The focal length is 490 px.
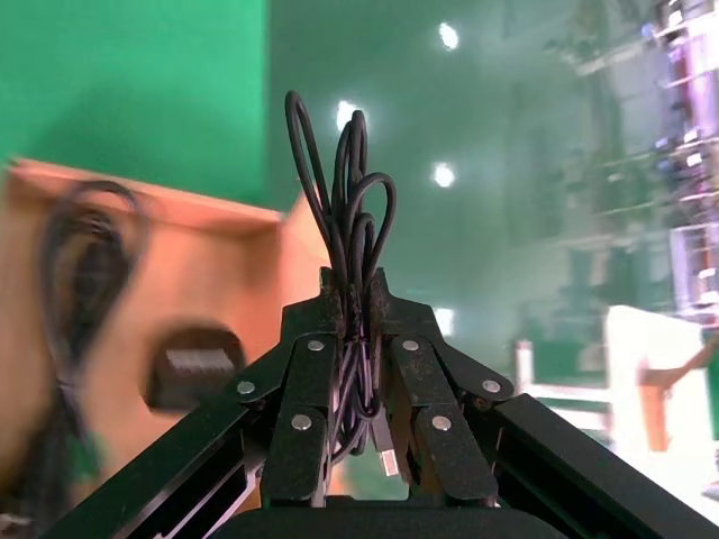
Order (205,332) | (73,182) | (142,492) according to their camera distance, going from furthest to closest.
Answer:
(205,332) > (73,182) > (142,492)

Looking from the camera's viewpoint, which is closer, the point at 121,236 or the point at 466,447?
the point at 466,447

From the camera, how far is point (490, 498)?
7.4 cm

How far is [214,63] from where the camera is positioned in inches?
14.84

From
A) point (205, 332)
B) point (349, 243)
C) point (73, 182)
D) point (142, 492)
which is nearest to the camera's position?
point (142, 492)

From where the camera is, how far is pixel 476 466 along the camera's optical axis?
0.260 feet

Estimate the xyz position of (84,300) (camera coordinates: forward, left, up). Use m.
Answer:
(0.278, 0.163, -0.018)

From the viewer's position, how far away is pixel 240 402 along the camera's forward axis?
9.4 cm

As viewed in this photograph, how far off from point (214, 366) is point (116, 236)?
108 mm

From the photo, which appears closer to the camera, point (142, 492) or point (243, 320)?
point (142, 492)

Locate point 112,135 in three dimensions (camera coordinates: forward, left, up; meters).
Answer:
(0.310, 0.162, 0.088)

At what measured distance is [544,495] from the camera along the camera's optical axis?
0.293 feet

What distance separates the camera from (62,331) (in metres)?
0.266

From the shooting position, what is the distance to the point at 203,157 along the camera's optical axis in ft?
1.180

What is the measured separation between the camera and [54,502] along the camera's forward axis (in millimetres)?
246

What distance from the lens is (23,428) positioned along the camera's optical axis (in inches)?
9.89

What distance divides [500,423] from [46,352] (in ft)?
0.879

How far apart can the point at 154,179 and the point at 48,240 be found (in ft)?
0.286

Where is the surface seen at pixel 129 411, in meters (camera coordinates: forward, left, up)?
(0.296, 0.145, -0.090)

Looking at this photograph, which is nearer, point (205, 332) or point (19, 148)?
point (19, 148)

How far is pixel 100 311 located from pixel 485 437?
25.9cm

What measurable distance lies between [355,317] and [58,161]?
0.243 meters

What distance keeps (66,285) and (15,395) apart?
0.065 metres
